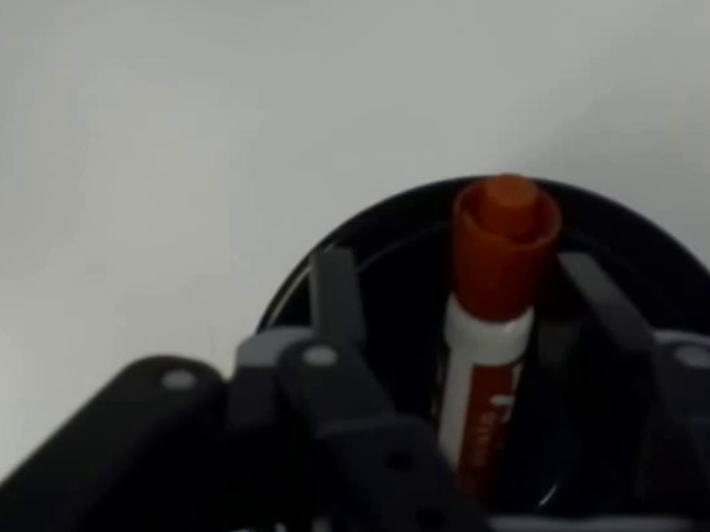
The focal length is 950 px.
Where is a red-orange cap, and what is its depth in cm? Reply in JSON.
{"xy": [508, 217], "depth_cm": 16.6}
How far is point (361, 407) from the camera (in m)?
0.111
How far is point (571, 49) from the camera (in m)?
0.281
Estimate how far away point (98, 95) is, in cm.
28.1
